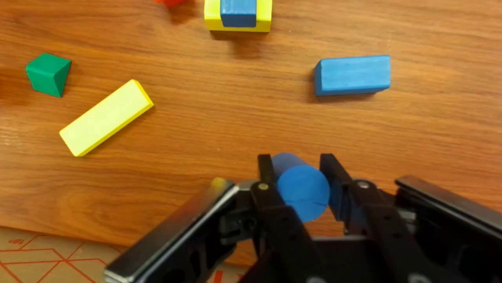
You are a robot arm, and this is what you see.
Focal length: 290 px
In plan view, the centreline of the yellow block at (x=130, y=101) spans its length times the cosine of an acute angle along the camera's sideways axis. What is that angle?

35°.

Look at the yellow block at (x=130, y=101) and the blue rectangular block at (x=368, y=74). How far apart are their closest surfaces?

6.3 inches.

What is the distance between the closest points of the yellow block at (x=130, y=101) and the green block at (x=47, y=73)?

1.3 inches.

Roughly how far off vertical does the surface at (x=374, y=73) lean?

89°.

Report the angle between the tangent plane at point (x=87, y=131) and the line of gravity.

87°.

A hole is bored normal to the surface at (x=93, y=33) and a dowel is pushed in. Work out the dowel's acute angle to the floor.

90°.

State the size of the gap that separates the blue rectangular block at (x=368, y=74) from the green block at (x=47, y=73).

9.7 inches.

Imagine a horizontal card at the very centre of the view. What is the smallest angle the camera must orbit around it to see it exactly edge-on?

87°.

